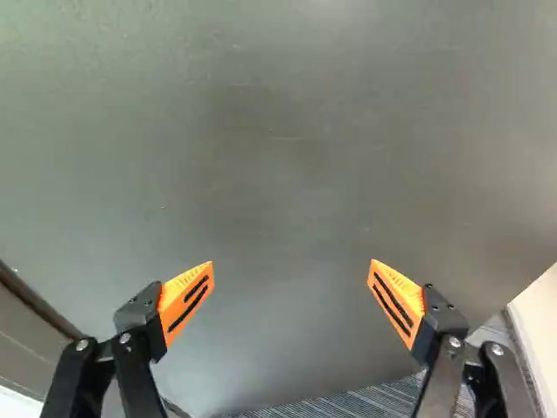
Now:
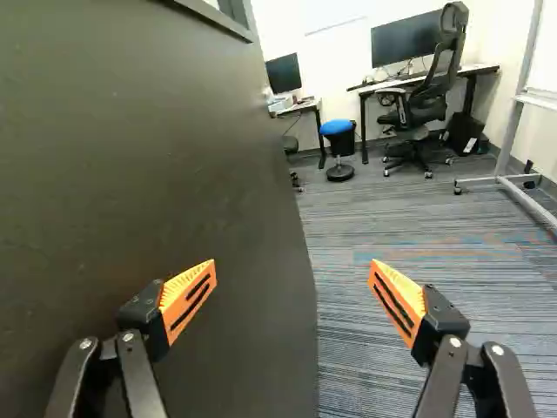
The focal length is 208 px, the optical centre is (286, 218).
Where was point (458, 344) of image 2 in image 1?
on the gripper
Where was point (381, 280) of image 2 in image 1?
on the gripper
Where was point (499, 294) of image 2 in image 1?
hidden
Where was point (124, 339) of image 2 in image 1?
on the gripper
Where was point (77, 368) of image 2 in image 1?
on the gripper
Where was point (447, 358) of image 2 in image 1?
on the gripper
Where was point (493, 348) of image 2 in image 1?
on the gripper
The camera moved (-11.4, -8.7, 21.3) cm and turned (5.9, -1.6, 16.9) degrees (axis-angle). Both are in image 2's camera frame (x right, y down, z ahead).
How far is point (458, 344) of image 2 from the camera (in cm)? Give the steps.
In image 1: it moves with the camera, so can't triangulate
Estimated depth: about 10.1 cm
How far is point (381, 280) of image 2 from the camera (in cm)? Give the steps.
In image 1: it moves with the camera, so can't triangulate
Estimated depth: about 15.9 cm
